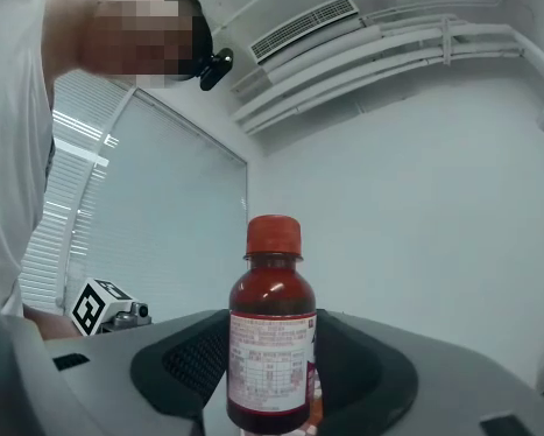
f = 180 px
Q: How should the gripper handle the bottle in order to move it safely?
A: It should hold the bottle steadily around its body with moderate pressure and keep it upright.
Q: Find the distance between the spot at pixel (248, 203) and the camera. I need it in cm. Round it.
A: 147 centimetres
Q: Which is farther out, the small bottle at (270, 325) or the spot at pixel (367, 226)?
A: the spot at pixel (367, 226)
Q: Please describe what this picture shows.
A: The picture shows a dark reddish-brown bottle with a red cap and a printed label between the dark jaws of a gripper, with a person in white whose face is pixelated, a black-and-white patterned marker cube, window blinds, a pale wall and white overhead pipes beyond it.
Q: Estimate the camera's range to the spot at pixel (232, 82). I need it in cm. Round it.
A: 165 centimetres
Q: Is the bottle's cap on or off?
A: The cap is on the bottle.
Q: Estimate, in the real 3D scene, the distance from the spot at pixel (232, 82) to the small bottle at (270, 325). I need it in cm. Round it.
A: 226 centimetres
